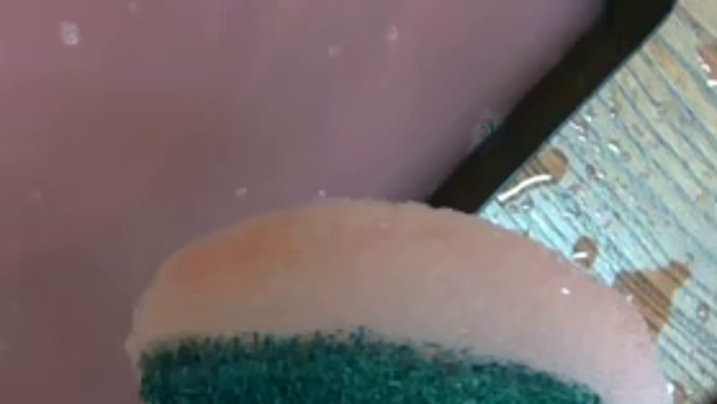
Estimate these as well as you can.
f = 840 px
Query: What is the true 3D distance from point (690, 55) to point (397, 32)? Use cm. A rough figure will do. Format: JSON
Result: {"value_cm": 10}
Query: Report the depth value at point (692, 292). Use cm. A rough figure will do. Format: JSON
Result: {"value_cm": 27}
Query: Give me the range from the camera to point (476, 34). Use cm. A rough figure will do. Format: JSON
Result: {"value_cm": 25}
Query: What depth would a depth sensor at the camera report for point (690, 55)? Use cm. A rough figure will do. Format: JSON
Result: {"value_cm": 27}
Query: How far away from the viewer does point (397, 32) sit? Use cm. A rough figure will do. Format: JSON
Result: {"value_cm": 25}
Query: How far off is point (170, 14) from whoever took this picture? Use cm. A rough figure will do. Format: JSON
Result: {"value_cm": 24}
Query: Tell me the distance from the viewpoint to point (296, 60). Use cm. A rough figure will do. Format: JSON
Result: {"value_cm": 25}
